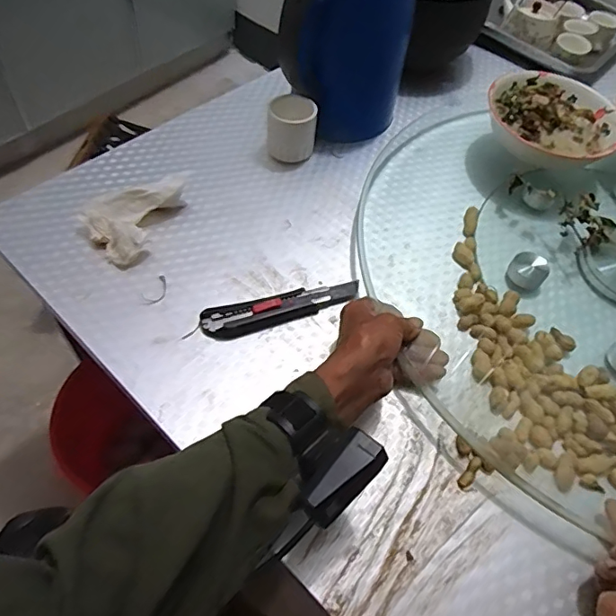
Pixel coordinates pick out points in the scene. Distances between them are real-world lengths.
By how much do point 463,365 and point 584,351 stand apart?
141 mm

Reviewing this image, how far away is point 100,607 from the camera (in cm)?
27.6

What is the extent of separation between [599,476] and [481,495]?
116 mm

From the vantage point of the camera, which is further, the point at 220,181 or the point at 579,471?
the point at 220,181

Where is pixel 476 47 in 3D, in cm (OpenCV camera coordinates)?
(31.3, -48.6, 91.3)

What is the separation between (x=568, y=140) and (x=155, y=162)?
547 mm

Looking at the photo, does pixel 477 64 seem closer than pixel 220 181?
No

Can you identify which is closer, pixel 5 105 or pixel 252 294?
pixel 252 294

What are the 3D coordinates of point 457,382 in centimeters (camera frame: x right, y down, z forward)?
(15.5, 7.7, 52.2)

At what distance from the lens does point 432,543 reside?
439 mm

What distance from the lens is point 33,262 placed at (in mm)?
553

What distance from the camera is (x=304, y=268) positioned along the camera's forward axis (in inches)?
23.15

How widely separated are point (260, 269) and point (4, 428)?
2.465 ft

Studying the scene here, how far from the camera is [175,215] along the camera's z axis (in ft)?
2.008

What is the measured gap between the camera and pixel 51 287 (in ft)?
1.776

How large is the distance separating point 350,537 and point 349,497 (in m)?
0.090

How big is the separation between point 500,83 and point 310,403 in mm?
545

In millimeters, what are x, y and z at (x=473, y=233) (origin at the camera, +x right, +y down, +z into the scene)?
(209, -94, 627)

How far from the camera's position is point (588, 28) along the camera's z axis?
2.860ft

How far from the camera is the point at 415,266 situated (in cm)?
59.8

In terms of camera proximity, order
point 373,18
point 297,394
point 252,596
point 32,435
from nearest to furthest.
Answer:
point 297,394
point 252,596
point 373,18
point 32,435

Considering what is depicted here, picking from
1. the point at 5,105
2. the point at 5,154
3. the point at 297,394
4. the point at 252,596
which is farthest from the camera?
the point at 5,154

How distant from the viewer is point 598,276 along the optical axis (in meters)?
0.610
